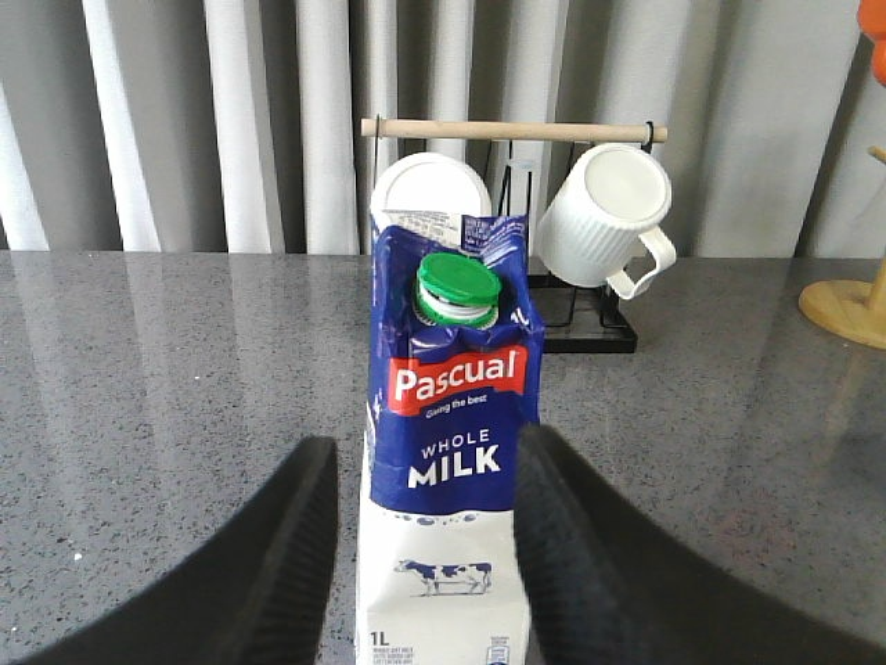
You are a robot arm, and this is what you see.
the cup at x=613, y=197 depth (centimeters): 49
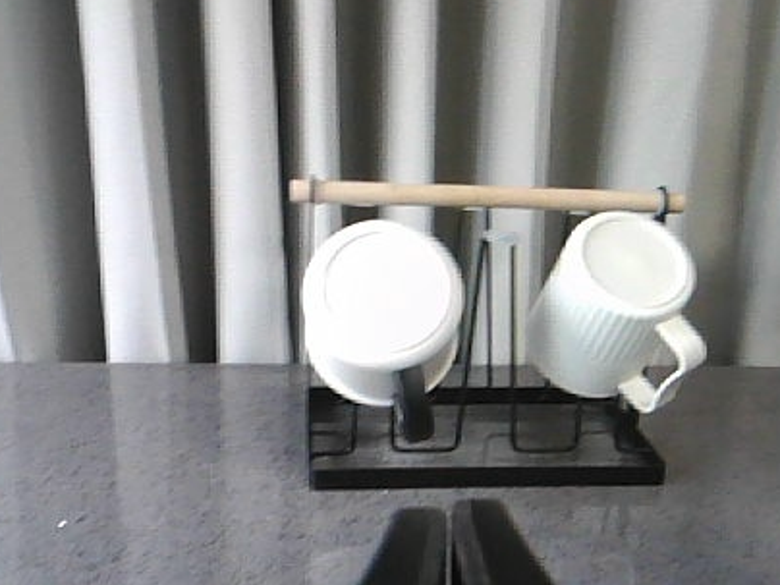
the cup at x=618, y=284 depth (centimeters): 53
